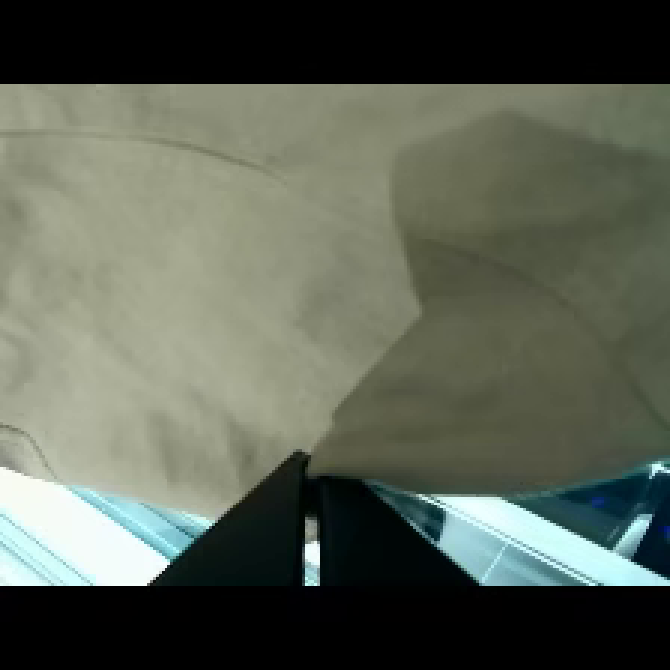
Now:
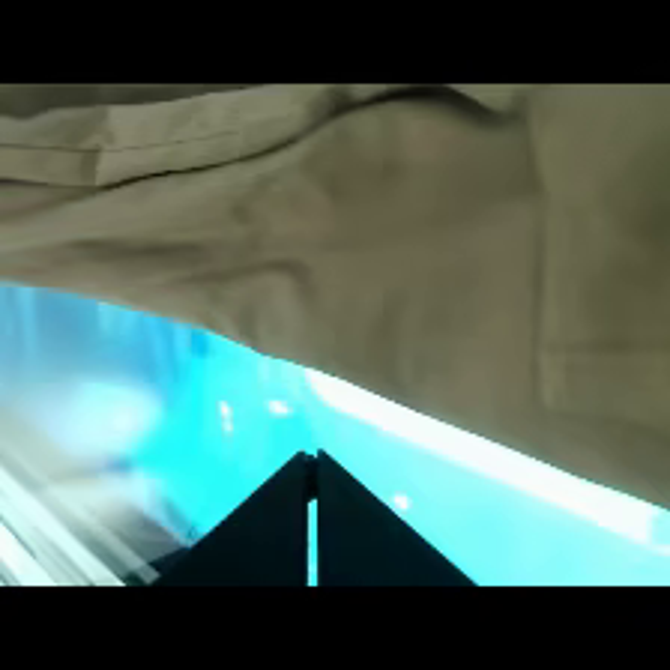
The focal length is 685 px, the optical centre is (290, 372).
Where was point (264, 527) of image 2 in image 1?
on the gripper
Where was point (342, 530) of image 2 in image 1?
on the gripper
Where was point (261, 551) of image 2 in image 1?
on the gripper
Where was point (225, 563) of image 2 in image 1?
on the gripper
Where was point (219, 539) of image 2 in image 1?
on the gripper
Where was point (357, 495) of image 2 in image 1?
on the gripper
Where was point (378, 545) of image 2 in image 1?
on the gripper
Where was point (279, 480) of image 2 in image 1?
on the gripper
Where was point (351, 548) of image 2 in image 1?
on the gripper
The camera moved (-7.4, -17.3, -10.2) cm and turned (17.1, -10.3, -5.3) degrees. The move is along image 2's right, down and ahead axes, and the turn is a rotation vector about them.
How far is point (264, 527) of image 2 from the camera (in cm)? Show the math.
Match in image 1: it moves with the camera, so can't triangulate
Estimated depth ~ 12.2 cm
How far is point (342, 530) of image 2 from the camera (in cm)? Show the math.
Match in image 1: it moves with the camera, so can't triangulate
Estimated depth ~ 12.2 cm
